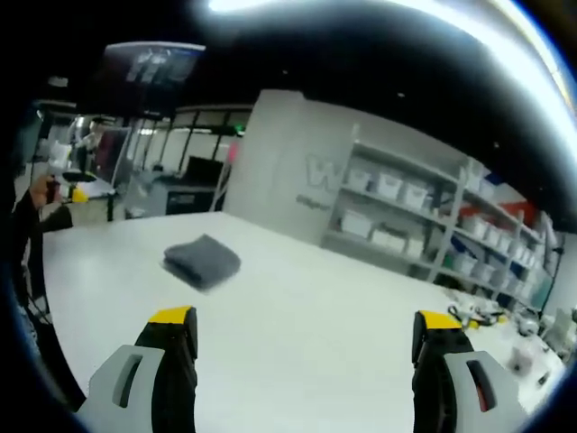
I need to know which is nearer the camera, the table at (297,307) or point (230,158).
table at (297,307)
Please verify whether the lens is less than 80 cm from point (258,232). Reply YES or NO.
NO
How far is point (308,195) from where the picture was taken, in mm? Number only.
2784
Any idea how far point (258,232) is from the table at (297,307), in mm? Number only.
665
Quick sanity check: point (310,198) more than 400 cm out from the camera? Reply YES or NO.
NO
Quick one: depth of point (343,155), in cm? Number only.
262.4
